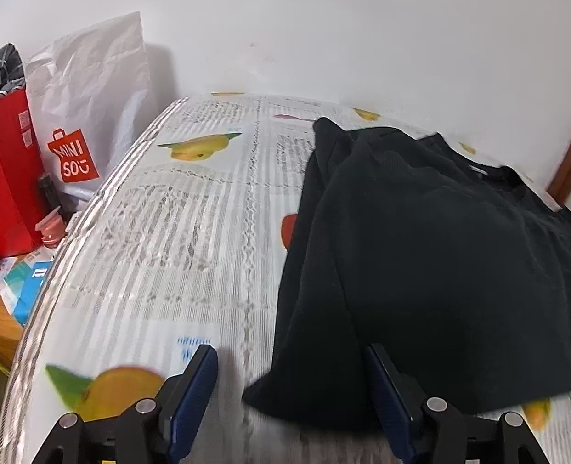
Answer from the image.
Depth reading at the surface at 130,379? (in mm) No need to be exact.
=> 100mm.
distance the surface at 284,211 and the surface at 130,379
(in mm) No need to be exact.
=> 150mm.
Verify: the surface at 375,178 has smaller depth from the camera than the surface at 306,442.
=> No.
What distance is the surface at 284,211 from the camera at? (in mm) No need to be exact.
=> 207mm.
Which is closest to the camera between the surface at 343,43 and the surface at 506,409?
=> The surface at 506,409.
Report the point-to-point distance between the surface at 343,43 and the surface at 264,264. (in mm) No need to be exact.
=> 434mm.
